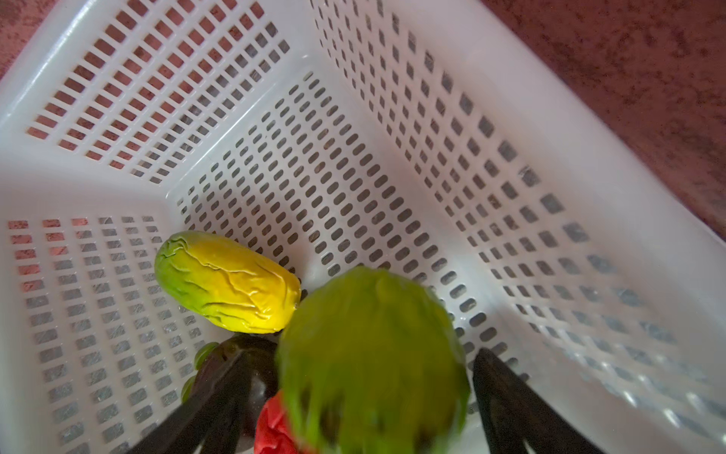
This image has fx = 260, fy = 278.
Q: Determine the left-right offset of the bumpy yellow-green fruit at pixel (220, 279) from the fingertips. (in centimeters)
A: 8.4 centimeters left
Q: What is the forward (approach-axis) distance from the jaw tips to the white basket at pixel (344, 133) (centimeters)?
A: 14.0 centimeters
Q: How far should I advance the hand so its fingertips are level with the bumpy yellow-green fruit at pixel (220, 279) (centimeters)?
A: 6.5 centimeters
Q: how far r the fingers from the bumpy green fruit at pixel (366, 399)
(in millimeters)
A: 16 millimeters
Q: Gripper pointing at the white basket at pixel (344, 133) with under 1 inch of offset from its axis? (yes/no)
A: no
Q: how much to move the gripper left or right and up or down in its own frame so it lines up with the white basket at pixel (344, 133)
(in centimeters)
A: 0.9 centimeters left / 5.6 centimeters up
